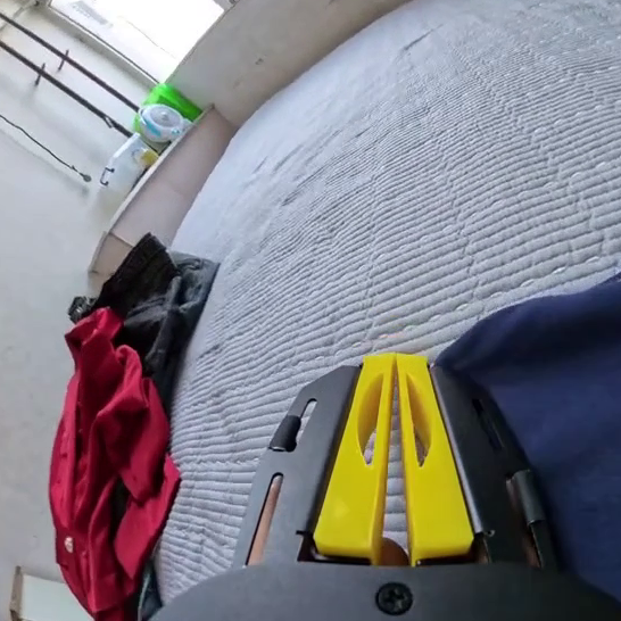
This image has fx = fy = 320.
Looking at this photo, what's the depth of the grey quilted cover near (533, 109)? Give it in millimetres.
197 mm.
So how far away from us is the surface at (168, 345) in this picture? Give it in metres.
Close to 0.464 m.
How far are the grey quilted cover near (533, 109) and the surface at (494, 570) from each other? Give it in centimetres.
Roughly 31.2 cm.
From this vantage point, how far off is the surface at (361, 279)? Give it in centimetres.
I'd estimate 23.9 cm.
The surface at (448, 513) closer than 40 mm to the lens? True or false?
False.
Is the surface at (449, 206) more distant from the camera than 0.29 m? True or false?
False.
